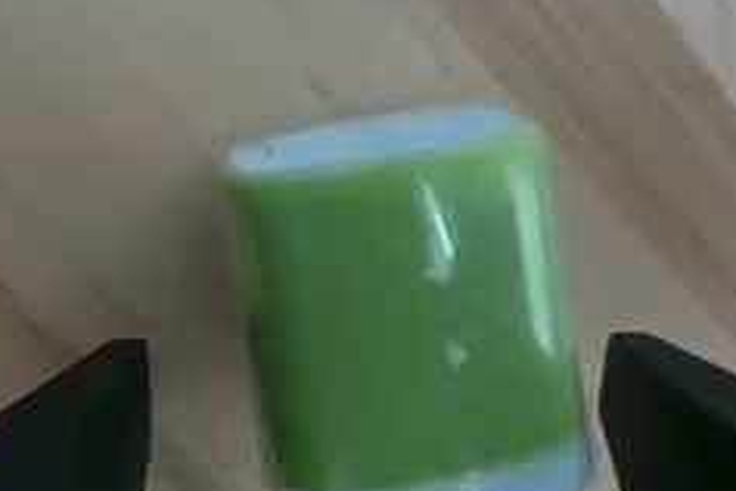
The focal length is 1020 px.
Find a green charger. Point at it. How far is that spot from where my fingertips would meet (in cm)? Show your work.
Where the fingertips would meet: at (405, 393), depth ≈ 10.9 cm
Green charger: at (395, 253), depth ≈ 8.4 cm
Ahead = object depth − fingertip depth = 8.4 − 10.9 = -2.5 cm
Right of the fingertips ≈ -0.3 cm
Down from the fingertips ≈ -1.6 cm
Distance = √(ahead² + right² + down²) = √((-2.5)² + (-0.3)² + (-1.6)²) = 3.0 cm
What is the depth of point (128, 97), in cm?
10.7
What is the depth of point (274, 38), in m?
0.107
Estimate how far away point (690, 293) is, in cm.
11.7
